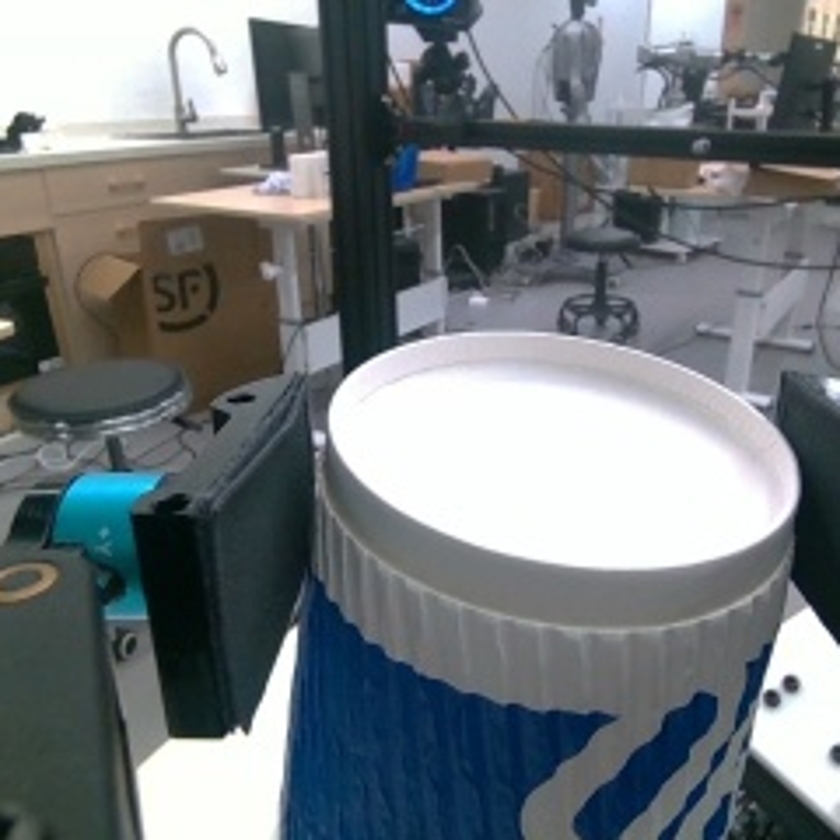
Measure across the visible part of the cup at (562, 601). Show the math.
Physical span ≈ 5.4 cm
Opposite edges: (312, 575), (779, 624)
Span in the image = √((779 - 312)² + (624 - 575)²) = 470 px
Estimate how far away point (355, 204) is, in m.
1.290
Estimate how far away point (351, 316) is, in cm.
138.4
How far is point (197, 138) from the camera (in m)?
2.992
